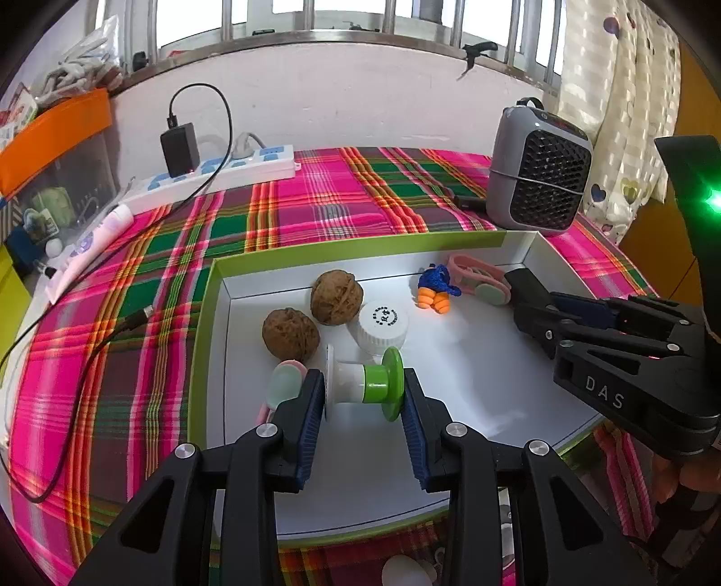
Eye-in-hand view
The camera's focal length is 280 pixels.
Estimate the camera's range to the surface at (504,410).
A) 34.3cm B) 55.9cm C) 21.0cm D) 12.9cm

D)

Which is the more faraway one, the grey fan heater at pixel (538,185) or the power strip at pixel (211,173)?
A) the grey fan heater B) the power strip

B)

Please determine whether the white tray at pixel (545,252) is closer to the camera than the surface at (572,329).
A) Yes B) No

B)

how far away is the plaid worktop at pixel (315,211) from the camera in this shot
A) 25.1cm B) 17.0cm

A)

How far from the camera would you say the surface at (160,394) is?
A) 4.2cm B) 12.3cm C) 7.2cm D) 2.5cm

B)

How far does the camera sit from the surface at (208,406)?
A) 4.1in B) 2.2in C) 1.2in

A)

